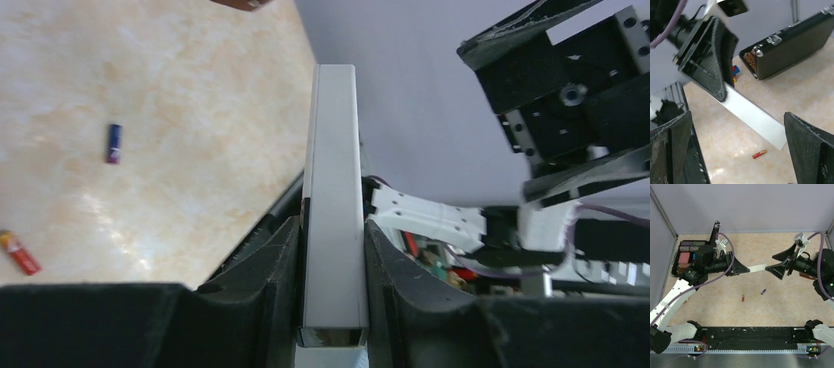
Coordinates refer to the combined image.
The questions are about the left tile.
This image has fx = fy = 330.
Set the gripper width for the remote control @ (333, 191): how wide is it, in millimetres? 24 millimetres
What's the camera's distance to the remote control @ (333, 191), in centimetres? 13.7 centimetres
